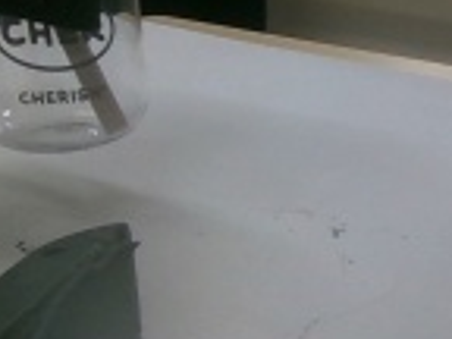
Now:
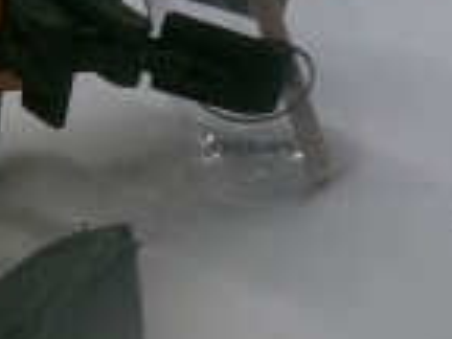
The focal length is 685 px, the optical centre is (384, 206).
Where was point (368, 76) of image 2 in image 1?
[269, 134]
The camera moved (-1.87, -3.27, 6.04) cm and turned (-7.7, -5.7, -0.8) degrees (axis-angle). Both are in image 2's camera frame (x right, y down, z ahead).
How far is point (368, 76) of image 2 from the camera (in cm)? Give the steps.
Match in image 1: (269, 134)
Lens distortion: small
Corrected for the turn = (269, 134) rotated by (7.7, 5.7, 0.8) degrees = (338, 39)
Parallax in y = 39 - 76 = -37 px
Pixels from centre = 39 - 206 = -167 px
Depth = (focal length * move down - pixels from centre * move ahead) / parallax = (685 * (-3.27) - (-167) * 6.04) / (-37) = (-2239.95 - (-1008.68)) / (-37) = -1231.27 / (-37) = 33.3 cm
